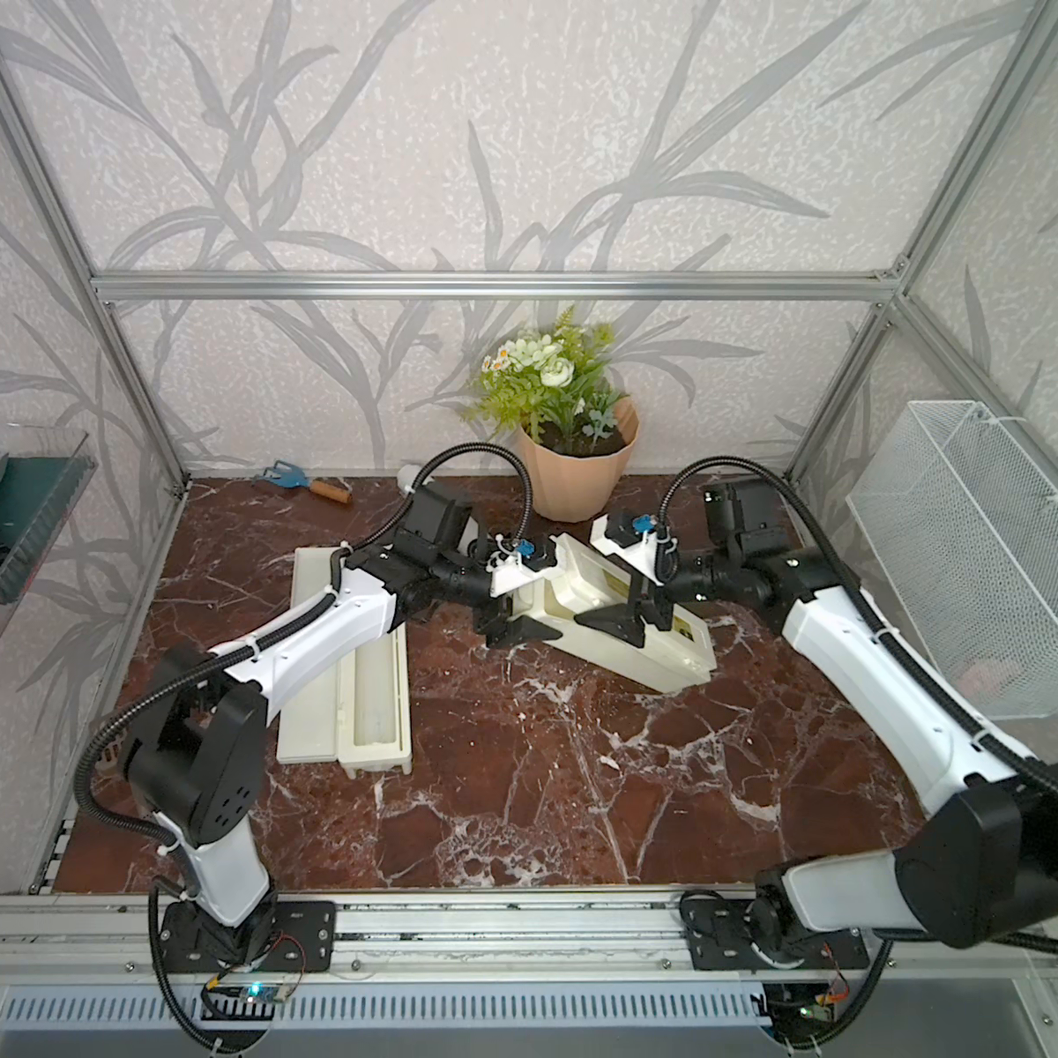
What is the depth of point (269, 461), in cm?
125.2
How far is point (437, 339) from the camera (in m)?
1.056
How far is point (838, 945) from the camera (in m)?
0.740
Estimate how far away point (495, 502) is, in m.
1.178
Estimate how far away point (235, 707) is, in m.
0.458
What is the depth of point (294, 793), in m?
0.861
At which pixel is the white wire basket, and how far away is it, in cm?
(1012, 593), 64.5 cm
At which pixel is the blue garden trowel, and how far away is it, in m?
(279, 473), 1.244 m
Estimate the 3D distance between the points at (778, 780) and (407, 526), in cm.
61.9
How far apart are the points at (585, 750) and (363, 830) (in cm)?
31.4
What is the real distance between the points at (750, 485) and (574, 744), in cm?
45.5
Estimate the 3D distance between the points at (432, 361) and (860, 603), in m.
0.749
